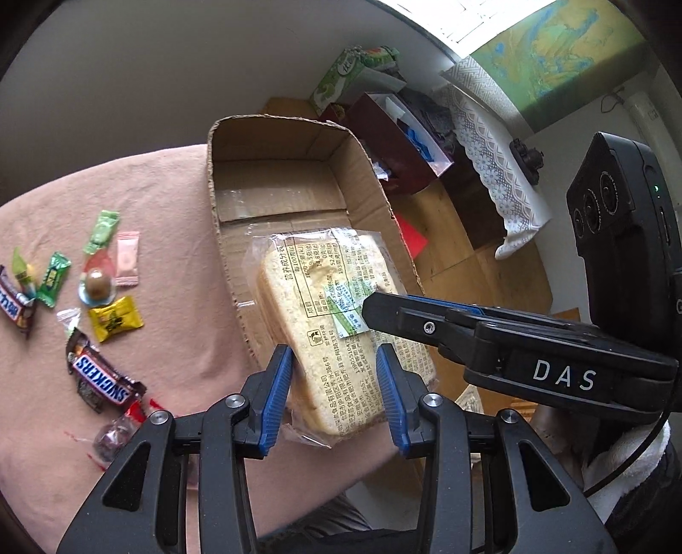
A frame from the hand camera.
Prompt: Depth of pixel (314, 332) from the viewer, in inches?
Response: 4.7 inches.

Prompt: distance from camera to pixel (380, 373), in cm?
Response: 10.5 centimeters.

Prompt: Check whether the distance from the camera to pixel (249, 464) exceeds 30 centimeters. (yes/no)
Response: No.

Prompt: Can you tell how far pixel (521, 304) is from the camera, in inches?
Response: 46.9 inches.

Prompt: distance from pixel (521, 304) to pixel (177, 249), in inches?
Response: 60.5 inches.

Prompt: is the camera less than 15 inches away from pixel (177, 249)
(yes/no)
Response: Yes.

